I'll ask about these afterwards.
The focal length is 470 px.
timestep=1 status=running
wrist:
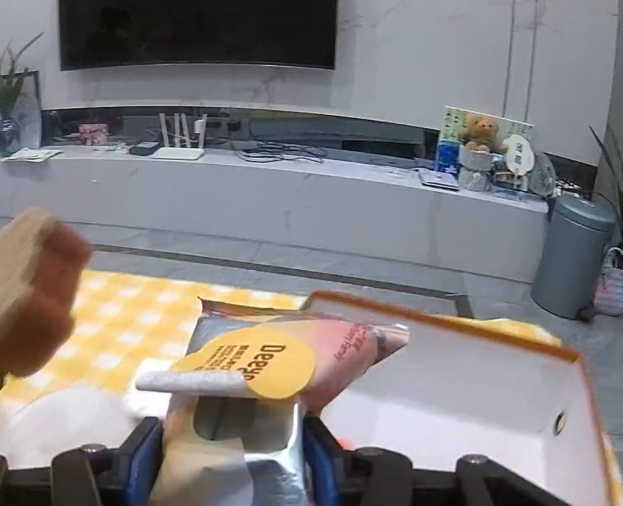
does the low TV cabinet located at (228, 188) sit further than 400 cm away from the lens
no
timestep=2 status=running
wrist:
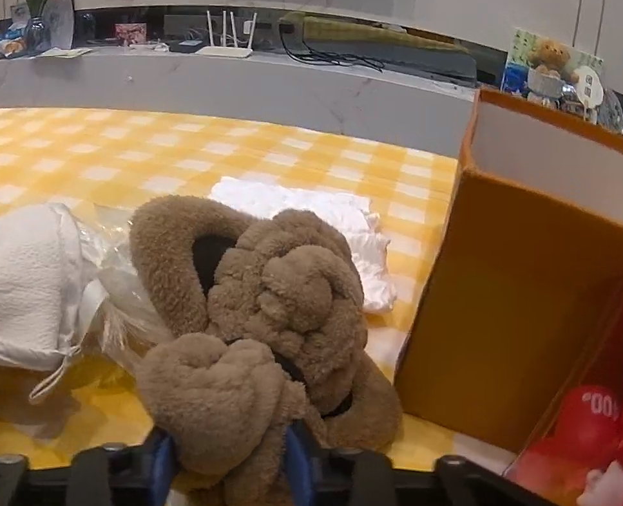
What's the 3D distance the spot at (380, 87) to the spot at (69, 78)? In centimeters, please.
123
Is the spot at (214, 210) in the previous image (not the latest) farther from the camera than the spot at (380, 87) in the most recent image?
yes
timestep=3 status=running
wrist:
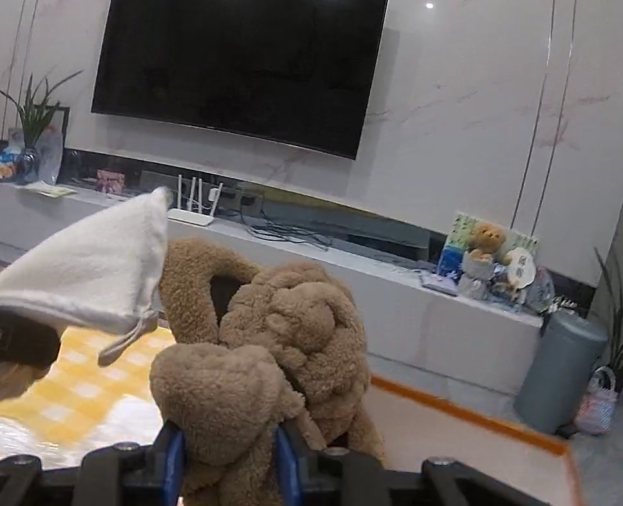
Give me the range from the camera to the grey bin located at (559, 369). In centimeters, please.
148
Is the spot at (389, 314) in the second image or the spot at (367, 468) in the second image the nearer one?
spot at (367, 468) in the second image
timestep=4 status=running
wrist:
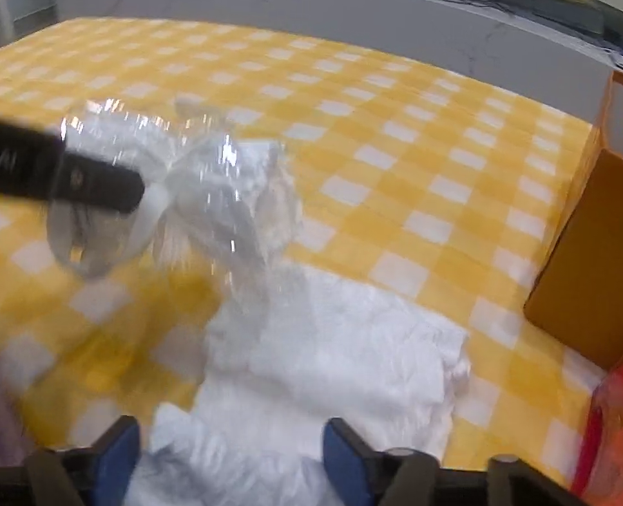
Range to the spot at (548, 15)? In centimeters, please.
153
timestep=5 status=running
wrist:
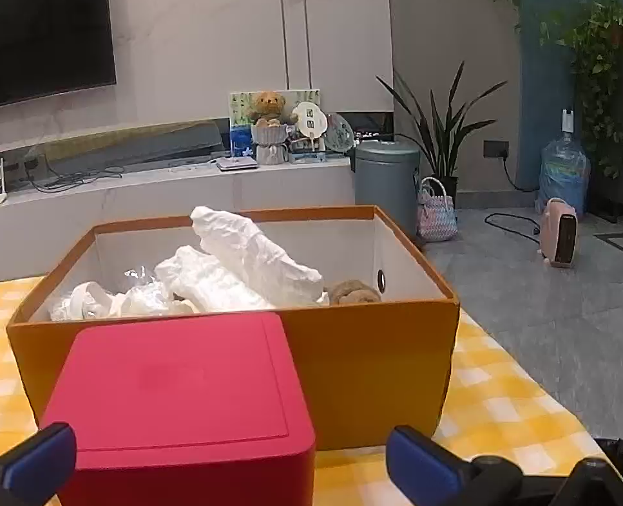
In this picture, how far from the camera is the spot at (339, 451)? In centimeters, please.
32
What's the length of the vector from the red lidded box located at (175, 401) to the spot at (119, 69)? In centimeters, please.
188
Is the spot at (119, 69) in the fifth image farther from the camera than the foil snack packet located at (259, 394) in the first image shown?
yes
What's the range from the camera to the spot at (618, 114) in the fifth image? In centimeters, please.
217
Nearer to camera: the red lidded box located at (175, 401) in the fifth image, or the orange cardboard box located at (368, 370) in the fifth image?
red lidded box
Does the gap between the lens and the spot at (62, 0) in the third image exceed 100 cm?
yes
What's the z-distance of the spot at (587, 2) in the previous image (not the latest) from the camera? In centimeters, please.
141
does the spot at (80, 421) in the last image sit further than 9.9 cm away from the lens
yes
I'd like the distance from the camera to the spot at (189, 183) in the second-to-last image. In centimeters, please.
17
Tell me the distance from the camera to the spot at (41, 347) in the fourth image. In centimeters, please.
21
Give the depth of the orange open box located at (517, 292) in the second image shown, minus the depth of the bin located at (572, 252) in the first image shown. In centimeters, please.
-134
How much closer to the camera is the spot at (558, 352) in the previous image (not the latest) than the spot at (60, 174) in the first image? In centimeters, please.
164
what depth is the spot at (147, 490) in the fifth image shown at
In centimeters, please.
16
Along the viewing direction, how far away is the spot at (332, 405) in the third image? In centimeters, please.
16
